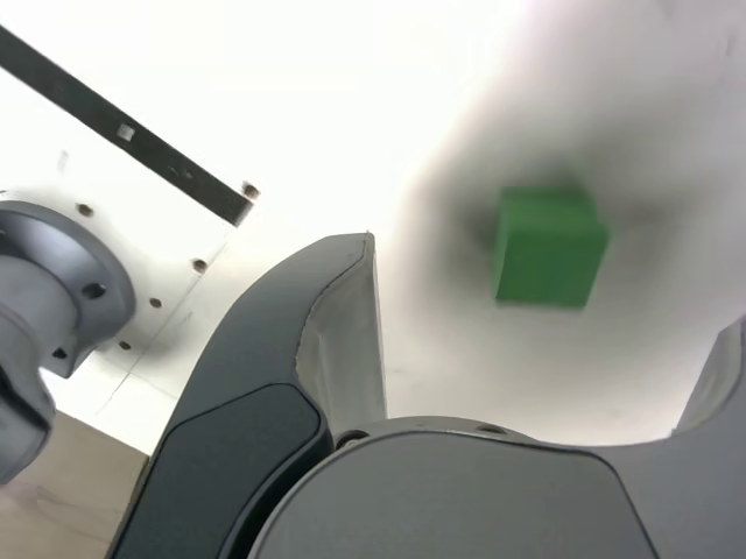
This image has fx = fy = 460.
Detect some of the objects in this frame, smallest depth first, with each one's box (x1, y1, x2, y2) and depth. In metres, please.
1. green cube: [493, 189, 608, 309]; 0.189 m
2. black metal strip: [0, 26, 253, 225]; 0.210 m

